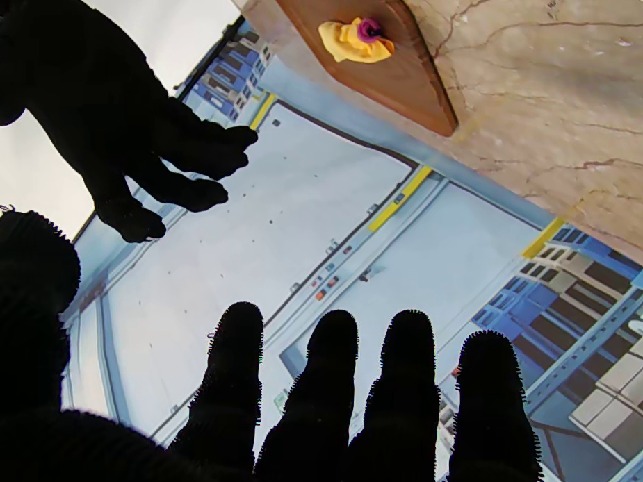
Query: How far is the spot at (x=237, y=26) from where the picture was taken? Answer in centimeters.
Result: 111.1 centimeters
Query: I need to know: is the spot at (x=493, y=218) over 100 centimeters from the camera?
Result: no
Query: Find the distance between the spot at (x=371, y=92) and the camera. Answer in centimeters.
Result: 61.5 centimeters
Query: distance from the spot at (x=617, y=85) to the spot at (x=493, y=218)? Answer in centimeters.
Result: 30.5 centimeters
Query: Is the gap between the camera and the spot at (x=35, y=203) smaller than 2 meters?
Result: yes
